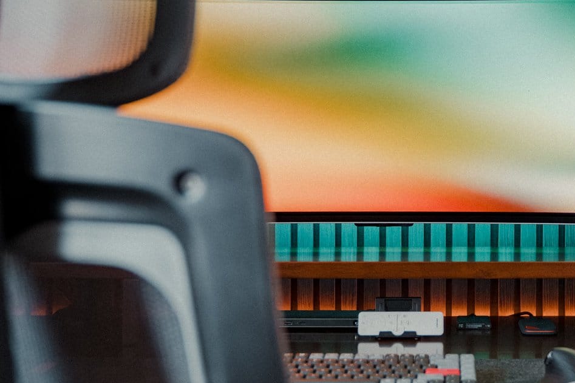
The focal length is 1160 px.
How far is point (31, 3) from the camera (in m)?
1.001
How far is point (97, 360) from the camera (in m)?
1.017
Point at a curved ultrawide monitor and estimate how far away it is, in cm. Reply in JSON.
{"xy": [497, 104], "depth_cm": 192.2}
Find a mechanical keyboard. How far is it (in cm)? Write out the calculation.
Location: (382, 373)
Edge pixels: (287, 371), (476, 378)
Size in the image = sqrt((476 - 287)^2 + (378 - 371)^2) = 189 px
Real size ≈ 26.4 cm
Distance = focal length * real size / size in the image = 1160 * 26.4 / 189 = 162.0 cm
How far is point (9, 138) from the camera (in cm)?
97.2
